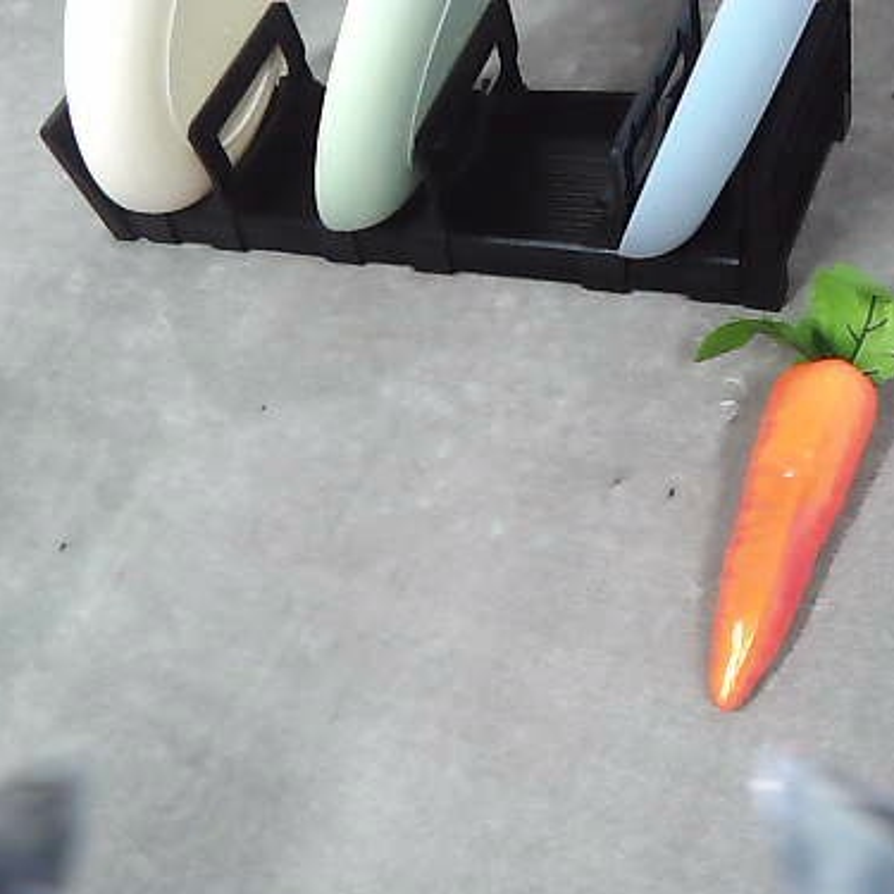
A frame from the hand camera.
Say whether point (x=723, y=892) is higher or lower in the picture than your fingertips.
Lower
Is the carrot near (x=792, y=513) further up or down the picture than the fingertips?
Up
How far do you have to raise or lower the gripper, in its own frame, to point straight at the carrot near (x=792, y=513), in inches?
Down 2.0 in
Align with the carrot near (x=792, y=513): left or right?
Right
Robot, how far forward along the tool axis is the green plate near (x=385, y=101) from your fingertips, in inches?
About 14.5 in
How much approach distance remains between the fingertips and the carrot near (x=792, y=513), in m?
About 0.256 m
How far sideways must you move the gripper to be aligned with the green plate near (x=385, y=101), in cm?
Left 1.9 cm
